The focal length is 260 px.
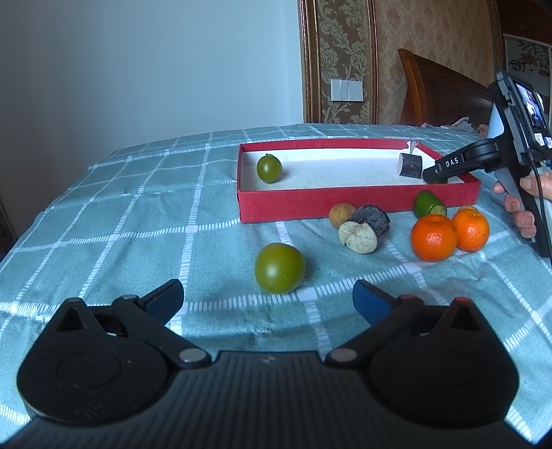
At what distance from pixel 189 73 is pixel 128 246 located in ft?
2.386

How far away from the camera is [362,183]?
0.320 meters

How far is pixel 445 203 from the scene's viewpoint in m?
0.254

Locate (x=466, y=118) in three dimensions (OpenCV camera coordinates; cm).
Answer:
(132.2, -66.3, 123.8)

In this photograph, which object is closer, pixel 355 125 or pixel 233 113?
pixel 355 125

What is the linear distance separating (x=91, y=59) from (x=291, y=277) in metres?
0.897

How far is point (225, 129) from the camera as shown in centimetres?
87.3

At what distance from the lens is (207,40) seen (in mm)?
695

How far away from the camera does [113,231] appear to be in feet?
0.819

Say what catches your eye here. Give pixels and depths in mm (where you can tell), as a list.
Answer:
- brown longan (341,214)
- cut sugarcane chunk (365,229): 187 mm
- big green tomato (279,267): 159 mm
- teal checked cover (137,225): 260 mm

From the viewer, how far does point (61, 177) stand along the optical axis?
2.227ft

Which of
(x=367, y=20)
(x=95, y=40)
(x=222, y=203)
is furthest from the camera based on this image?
(x=367, y=20)

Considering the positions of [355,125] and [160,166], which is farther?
[355,125]

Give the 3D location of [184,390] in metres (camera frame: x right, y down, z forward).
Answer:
(-0.018, 0.038, 0.046)

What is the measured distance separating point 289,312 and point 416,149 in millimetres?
399

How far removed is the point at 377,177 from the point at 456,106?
1.520 metres

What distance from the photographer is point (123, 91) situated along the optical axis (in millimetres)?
665

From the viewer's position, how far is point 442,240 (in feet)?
0.554
